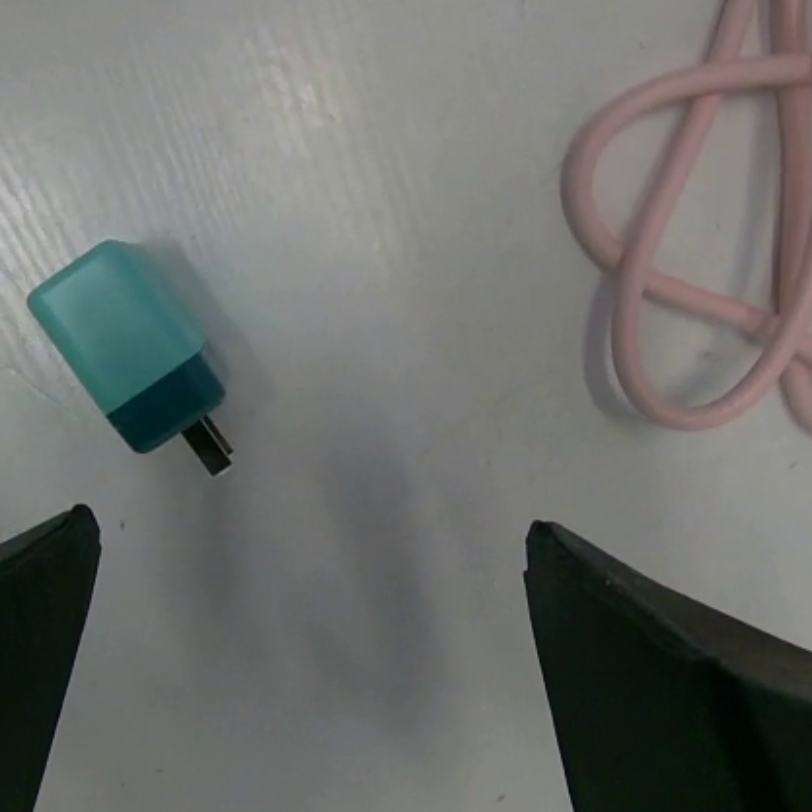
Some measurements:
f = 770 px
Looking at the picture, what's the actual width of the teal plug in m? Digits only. 0.03
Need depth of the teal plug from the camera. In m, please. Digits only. 0.17
